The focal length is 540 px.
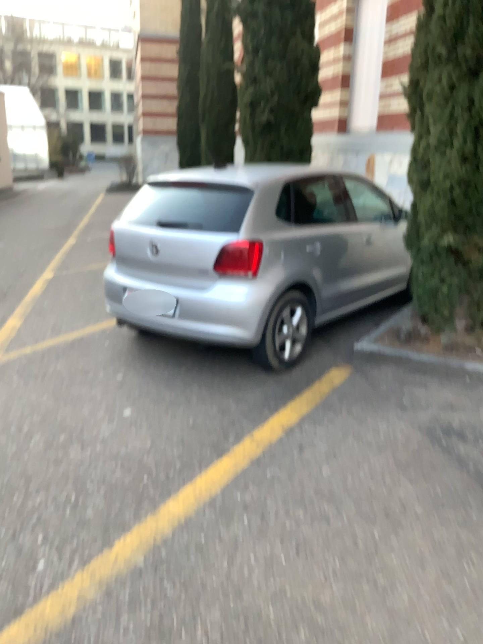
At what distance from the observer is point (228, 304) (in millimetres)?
3510

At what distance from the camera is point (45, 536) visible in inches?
88.2

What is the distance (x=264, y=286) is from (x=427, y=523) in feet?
5.84

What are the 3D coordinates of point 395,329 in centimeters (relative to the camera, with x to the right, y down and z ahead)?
(125, 12, 439)

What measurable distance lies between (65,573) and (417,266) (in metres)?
3.38

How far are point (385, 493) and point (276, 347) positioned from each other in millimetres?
1448

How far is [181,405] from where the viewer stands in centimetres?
341

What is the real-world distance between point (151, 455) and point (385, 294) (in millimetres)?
2826

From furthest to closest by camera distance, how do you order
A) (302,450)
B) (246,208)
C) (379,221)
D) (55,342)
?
(379,221), (55,342), (246,208), (302,450)

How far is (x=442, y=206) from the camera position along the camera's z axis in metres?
3.79

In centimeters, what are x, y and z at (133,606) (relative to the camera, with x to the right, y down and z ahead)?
(-37, 102, 189)

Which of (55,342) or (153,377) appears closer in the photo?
(153,377)

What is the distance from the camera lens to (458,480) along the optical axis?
8.65 ft

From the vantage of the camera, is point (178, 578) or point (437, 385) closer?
point (178, 578)

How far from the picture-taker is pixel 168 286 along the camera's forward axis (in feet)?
12.2

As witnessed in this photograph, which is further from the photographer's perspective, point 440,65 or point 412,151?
point 412,151

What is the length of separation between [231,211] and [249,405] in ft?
4.28

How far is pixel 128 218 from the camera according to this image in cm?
398

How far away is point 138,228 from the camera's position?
3.88m

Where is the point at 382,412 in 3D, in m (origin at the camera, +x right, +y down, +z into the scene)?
(0.87, 0.60, 3.32)

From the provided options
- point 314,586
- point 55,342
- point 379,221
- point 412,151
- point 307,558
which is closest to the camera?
point 314,586

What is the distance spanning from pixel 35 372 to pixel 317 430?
209cm

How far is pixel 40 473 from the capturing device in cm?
270
